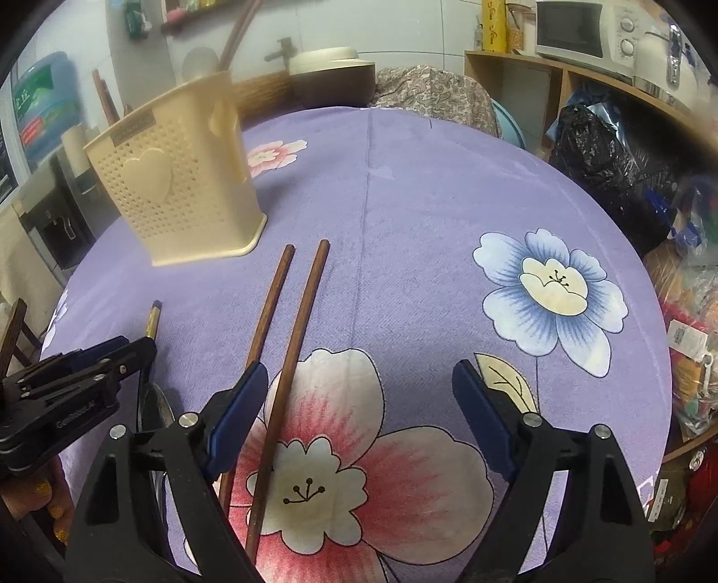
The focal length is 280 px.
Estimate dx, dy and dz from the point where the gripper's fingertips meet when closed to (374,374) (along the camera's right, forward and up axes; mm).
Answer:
(7, 17, -10)

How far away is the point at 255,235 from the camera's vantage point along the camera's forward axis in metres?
0.23

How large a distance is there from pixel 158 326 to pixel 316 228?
0.532 ft

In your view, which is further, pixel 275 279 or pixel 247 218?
pixel 247 218

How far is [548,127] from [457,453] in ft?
3.57

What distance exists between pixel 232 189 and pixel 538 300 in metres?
0.24

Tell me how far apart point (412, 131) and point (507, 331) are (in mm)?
370

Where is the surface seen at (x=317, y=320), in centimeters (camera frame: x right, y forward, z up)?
(-2.7, 17.4, -2.0)

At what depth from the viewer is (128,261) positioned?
0.817ft

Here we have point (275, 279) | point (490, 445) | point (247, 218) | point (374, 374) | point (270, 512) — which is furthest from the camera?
point (247, 218)

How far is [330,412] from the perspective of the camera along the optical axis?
0.438 ft

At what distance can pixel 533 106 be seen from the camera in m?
0.74

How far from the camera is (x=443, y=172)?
0.29 metres

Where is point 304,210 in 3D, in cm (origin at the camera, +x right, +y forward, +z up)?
(-5.5, 26.1, 7.8)

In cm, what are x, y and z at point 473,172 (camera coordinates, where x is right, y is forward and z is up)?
(13.5, 28.7, 13.9)

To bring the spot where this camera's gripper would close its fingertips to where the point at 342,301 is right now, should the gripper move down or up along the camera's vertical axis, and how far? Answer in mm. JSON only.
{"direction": "up", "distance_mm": 29}

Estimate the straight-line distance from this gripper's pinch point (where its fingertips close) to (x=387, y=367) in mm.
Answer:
25

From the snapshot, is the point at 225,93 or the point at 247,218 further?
the point at 247,218

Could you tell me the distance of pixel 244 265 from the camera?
0.22 meters

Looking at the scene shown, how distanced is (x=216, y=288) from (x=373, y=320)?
0.426 feet

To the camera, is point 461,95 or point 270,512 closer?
point 270,512

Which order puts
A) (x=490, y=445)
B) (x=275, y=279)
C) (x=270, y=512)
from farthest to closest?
(x=275, y=279) > (x=270, y=512) > (x=490, y=445)

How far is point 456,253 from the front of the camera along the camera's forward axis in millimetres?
202

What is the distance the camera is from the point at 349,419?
131mm

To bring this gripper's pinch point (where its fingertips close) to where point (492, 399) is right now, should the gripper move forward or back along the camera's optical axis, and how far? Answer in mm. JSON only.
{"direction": "back", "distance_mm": 48}

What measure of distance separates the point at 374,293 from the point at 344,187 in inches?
6.01

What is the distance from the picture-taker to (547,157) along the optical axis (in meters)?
0.71
